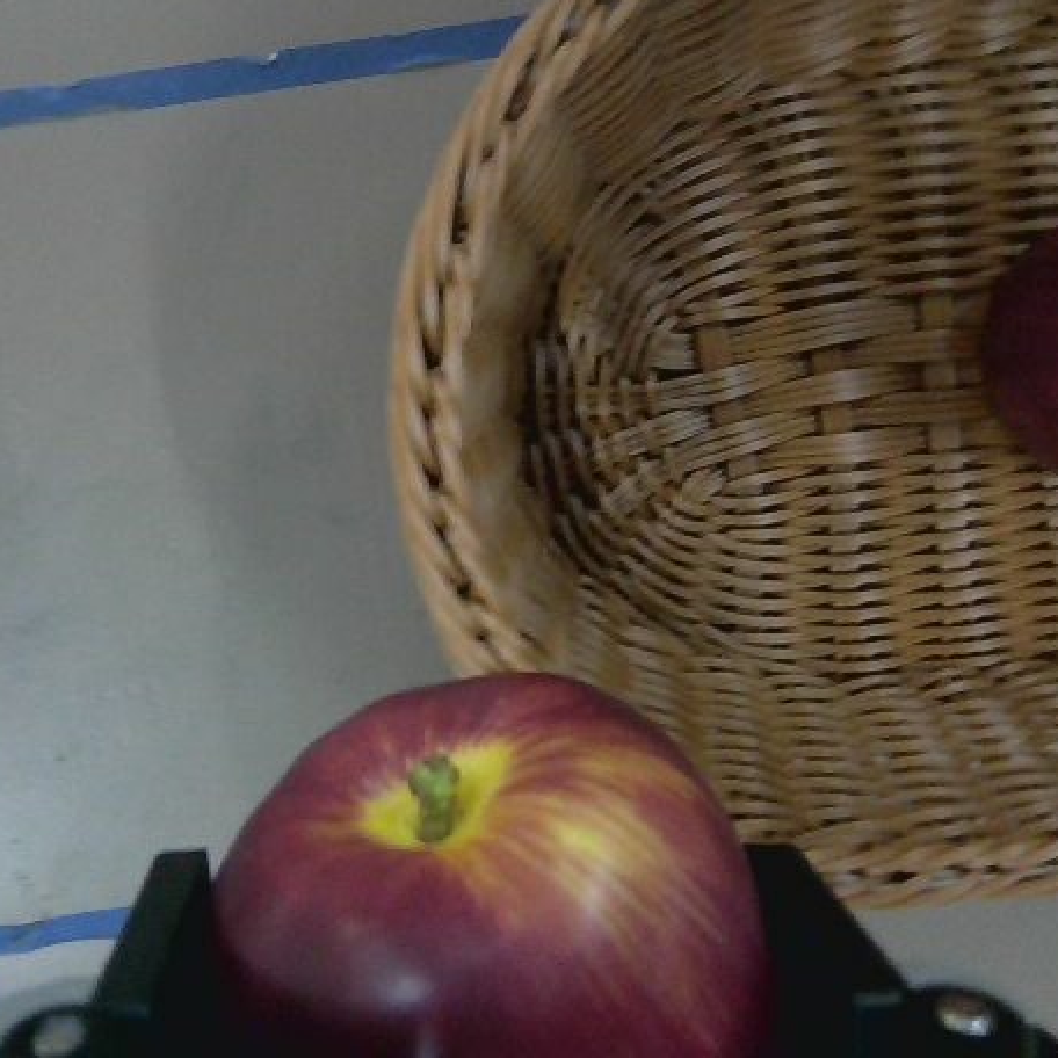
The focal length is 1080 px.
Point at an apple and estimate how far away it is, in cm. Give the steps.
Position in the image: (493, 871)
Endpoints: (221, 865), (745, 865)
Apparent size = 745 − 221 = 524 px
True size ≈ 6.7 cm
Distance = focal length × true size / apparent size = 1080 × 6.7 / 524 = 13.8 cm
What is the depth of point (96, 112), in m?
0.283
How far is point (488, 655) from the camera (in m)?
0.241
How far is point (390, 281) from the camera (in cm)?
29.3
